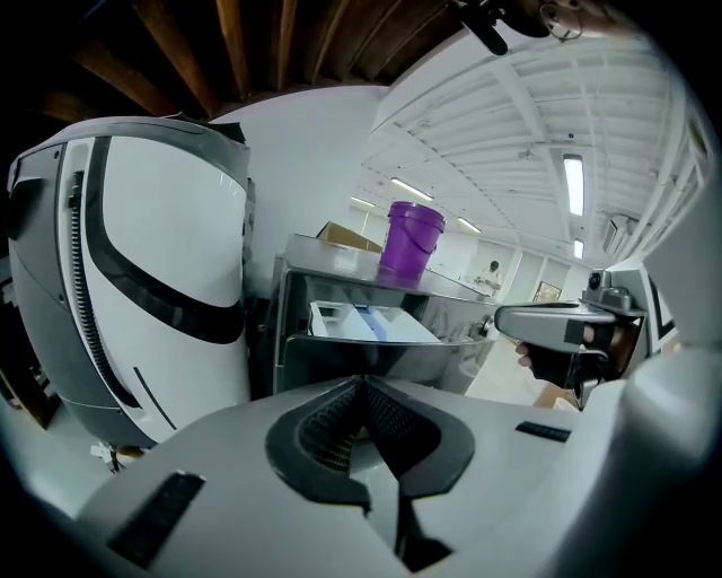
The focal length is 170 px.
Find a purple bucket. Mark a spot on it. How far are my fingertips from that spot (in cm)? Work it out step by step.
Where the fingertips would meet: pixel (372, 367), depth: about 11.0 cm
Purple bucket: pixel (414, 226), depth: about 40.9 cm
Ahead = object depth - fingertip depth = 40.9 - 11.0 = 29.9 cm
Right of the fingertips: about 12.9 cm
Down from the fingertips: about -21.3 cm
Total distance = sqrt(ahead^2 + right^2 + down^2) = sqrt(29.9^2 + 12.9^2 + (-21.3)^2) = 38.9 cm
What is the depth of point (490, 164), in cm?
182.2
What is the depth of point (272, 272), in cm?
158.9
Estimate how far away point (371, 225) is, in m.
6.886
